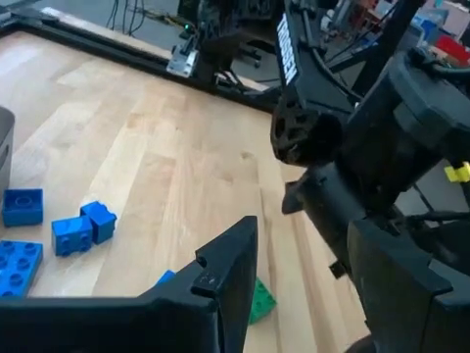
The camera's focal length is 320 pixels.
Going to the green block located at 264,303 after the studded blue block located at 70,241, would the gripper head left or right? -> Right.
In the camera image, the studded blue block located at 70,241 is absent from which side of the green block located at 264,303: left or right? -> Right.
